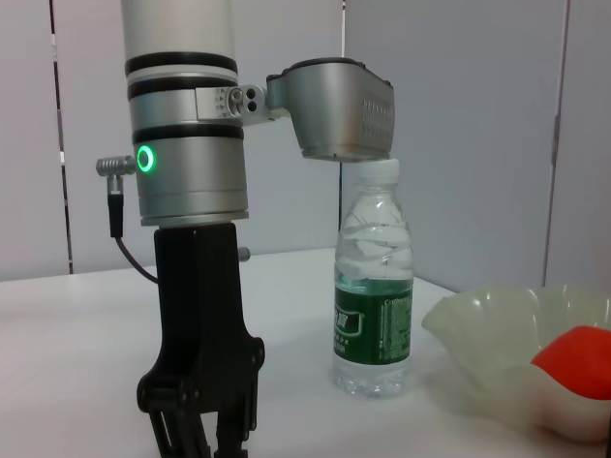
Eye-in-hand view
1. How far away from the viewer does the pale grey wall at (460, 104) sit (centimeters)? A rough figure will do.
68
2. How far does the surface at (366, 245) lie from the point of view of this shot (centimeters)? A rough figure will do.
42
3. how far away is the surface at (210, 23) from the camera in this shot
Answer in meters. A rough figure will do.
0.27
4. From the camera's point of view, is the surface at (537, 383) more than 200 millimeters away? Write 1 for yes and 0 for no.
1
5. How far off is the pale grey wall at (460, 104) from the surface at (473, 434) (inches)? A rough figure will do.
16
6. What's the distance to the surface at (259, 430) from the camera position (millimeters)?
398
